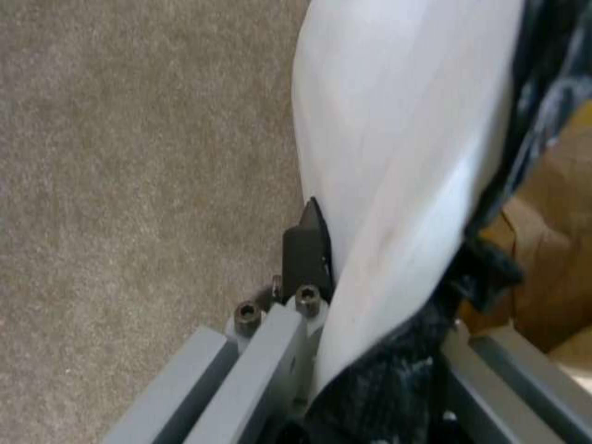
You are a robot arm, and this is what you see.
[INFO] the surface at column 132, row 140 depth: 0.289 meters
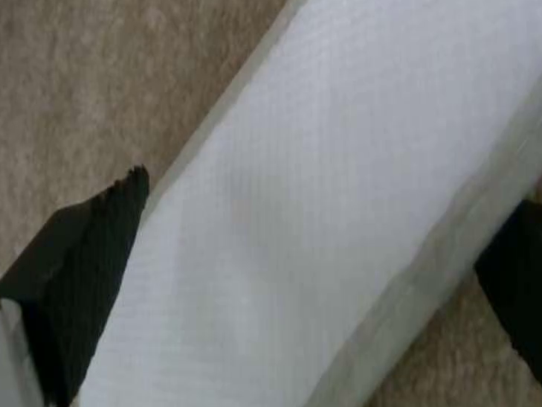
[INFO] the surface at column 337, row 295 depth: 0.129 meters
